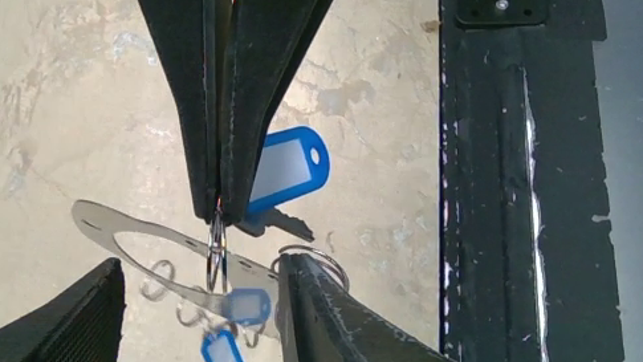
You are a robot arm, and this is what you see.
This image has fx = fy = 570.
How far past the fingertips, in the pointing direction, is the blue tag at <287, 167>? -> 2.5 cm.
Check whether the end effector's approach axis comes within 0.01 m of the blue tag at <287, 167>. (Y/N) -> N.
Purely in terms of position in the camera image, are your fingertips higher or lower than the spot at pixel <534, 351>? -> Higher.
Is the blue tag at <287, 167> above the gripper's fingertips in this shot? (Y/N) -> Y.
